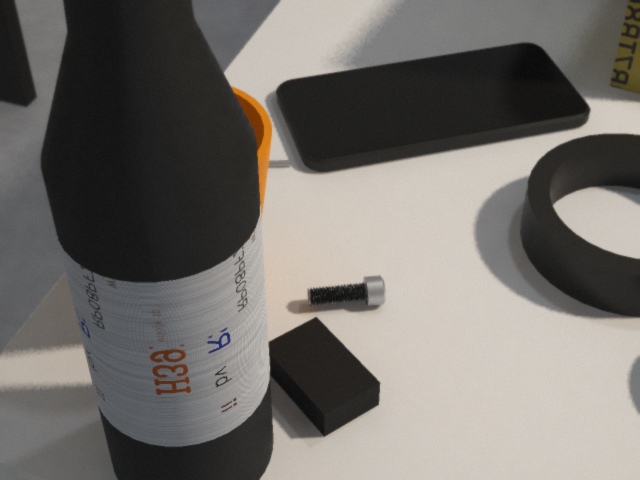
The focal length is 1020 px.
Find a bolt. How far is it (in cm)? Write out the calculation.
Pixel: (351, 292)
Edges: (308, 296), (384, 289)
Span in the image = √((384 − 308)² + (296 − 289)²) = 76 px
Actual span ≈ 3.1 cm
Distance from the camera = focal length × actual span / span in the image = 1020 × 3.1 / 76 = 41.6 cm
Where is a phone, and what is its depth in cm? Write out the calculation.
Pixel: (428, 106)
Edges: (289, 129), (567, 79)
Span in the image = √((567 − 289)² + (129 − 79)²) = 282 px
Actual span ≈ 15.1 cm
Distance from the camera = focal length × actual span / span in the image = 1020 × 15.1 / 282 = 54.6 cm
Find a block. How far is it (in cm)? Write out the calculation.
Pixel: (322, 376)
Edges: (285, 333), (358, 416)
Span in the image = √((358 − 285)² + (416 − 333)²) = 111 px
Actual span ≈ 4.4 cm
Distance from the camera = focal length × actual span / span in the image = 1020 × 4.4 / 111 = 40.4 cm
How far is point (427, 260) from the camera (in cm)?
45.1
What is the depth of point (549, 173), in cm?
45.7
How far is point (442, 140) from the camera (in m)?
0.503
